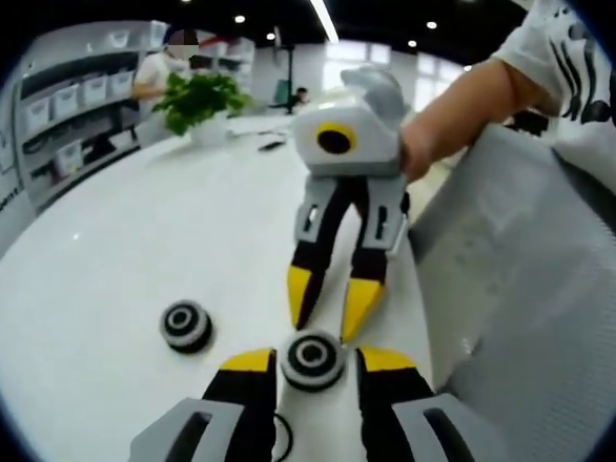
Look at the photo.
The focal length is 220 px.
- When you look at this picture and think about how far things are from the camera, which would you say is nearer, point (x=300, y=74) or point (x=242, y=361)?
- point (x=242, y=361)
- metal wheel visible?
- yep
